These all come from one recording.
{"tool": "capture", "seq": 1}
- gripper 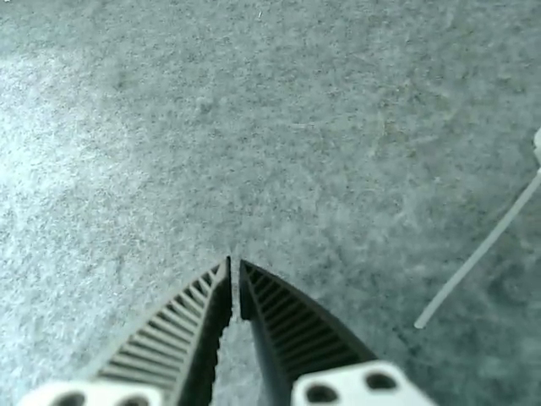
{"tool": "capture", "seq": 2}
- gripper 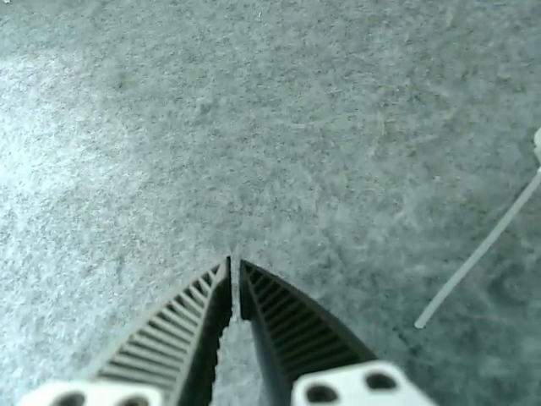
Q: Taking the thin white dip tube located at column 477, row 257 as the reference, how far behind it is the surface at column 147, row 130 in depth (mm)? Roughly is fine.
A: About 84 mm.
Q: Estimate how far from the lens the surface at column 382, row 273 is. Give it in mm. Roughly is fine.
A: It's roughly 168 mm from the lens.
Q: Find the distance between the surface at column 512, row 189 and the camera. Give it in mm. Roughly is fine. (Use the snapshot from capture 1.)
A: Around 171 mm.
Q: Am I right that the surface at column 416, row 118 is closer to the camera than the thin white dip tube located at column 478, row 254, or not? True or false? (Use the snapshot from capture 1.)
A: false
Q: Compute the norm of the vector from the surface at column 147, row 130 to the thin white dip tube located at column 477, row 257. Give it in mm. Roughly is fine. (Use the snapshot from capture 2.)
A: Approximately 198 mm.
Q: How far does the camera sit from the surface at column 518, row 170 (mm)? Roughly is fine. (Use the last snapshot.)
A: Looks like 174 mm.
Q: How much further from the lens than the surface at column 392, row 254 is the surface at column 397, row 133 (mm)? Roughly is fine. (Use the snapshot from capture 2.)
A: Just about 28 mm.
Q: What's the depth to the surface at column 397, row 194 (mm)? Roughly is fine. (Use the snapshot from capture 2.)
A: The surface at column 397, row 194 sits about 183 mm away.
